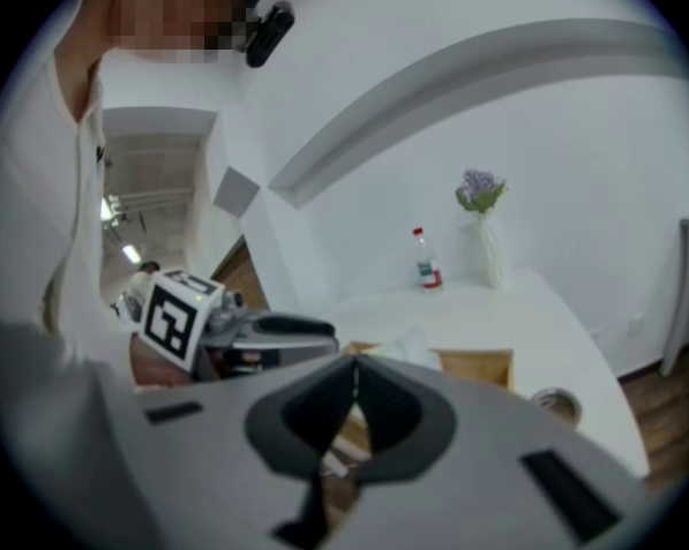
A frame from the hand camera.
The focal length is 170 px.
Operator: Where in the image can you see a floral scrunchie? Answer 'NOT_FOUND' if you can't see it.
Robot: NOT_FOUND
Operator: Estimate the camera's range to the point at 234,347. Report lengths in mm.
Robot: 133 millimeters.
Operator: please estimate depth for the holder at 484,368
Report lengths in mm. Answer 'NOT_FOUND' if you can't see it.
Robot: 139 millimeters.
